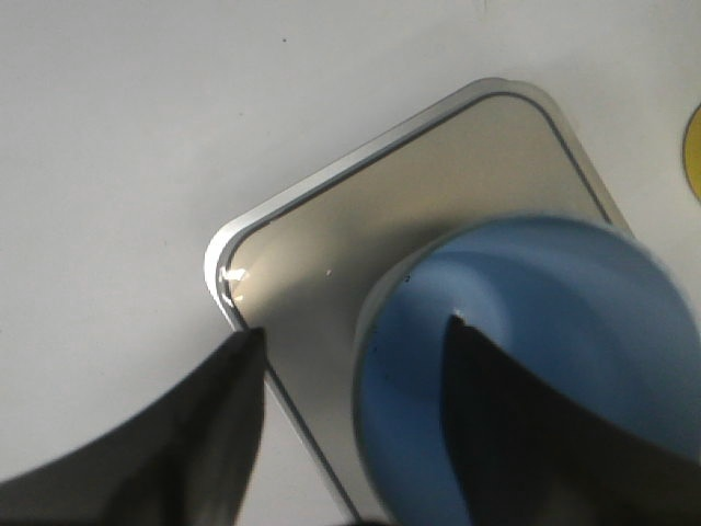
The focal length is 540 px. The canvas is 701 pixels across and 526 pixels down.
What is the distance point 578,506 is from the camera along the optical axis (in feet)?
0.226

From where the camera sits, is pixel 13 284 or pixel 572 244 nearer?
pixel 572 244

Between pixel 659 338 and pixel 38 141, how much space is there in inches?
8.75

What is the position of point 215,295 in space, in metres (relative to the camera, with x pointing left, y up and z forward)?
(0.053, -0.022, 0.211)

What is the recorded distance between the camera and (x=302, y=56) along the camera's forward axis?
225 millimetres

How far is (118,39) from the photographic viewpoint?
21.8cm

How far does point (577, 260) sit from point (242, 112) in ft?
0.463

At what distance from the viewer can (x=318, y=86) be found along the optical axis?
0.225 m

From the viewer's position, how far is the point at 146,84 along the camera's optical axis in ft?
0.717

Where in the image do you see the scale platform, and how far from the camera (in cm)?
(362, 208), 18.8 cm

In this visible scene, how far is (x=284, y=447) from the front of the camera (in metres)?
0.220

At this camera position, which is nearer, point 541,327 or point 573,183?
point 541,327

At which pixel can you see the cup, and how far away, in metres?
[548, 285], 0.164 metres

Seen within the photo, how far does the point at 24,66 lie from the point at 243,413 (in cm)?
18.3

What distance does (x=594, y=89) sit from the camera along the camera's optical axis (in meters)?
0.235

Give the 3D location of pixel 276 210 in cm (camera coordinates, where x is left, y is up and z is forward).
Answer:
(2.6, 1.0, 18.7)

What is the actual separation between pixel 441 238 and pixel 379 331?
3.9cm

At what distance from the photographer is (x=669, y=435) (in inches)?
4.86

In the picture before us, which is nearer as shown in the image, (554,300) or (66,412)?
(554,300)
